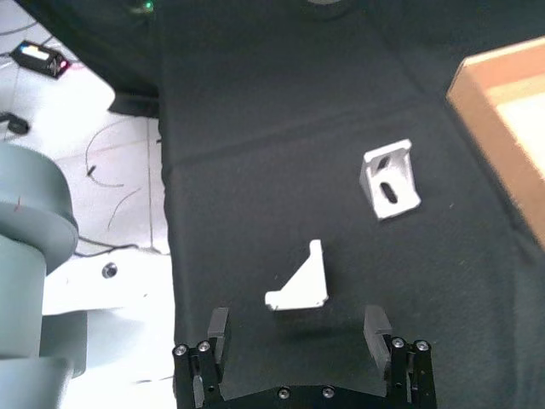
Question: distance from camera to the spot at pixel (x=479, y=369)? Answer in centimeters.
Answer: Around 21.5 centimeters

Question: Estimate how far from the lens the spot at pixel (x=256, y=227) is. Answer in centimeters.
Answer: Around 27.5 centimeters

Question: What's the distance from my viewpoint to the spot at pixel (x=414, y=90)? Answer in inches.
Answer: Around 12.5 inches

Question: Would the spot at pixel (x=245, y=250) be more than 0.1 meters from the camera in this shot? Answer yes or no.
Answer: Yes

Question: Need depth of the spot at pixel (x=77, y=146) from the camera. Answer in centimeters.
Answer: Around 129.8 centimeters

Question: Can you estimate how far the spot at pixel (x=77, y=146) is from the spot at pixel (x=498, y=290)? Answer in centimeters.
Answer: Around 143.5 centimeters

